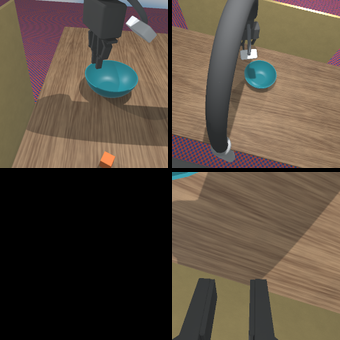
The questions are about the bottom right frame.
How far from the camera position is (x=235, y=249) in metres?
0.312

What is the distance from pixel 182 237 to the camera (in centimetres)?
29.7

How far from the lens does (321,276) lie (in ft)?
1.146

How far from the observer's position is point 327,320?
815mm

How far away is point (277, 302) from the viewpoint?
30.13 inches

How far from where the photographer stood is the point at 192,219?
0.912 feet
